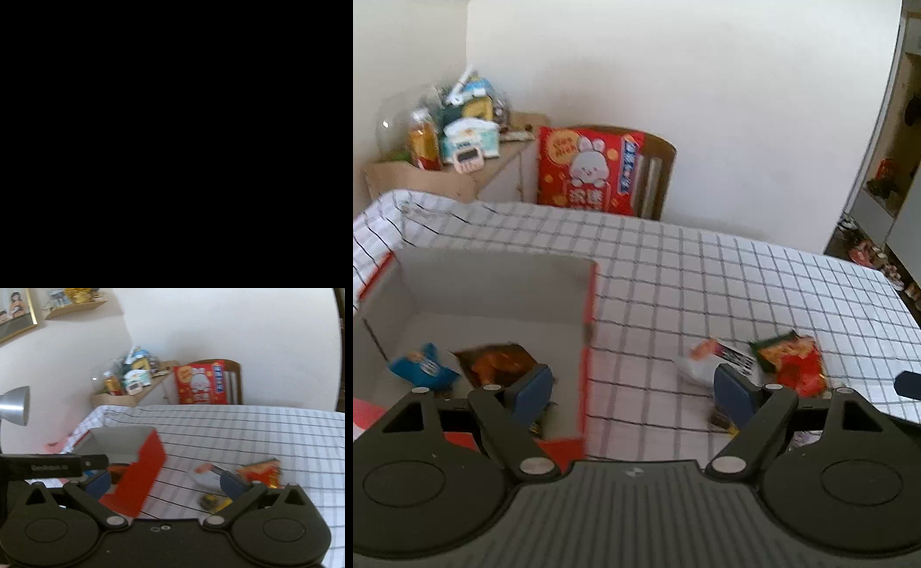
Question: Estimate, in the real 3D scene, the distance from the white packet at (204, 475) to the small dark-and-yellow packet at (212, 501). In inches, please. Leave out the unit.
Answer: 2.5

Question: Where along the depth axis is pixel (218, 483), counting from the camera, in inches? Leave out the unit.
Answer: 12.8

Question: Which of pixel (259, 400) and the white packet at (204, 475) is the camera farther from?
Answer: pixel (259, 400)

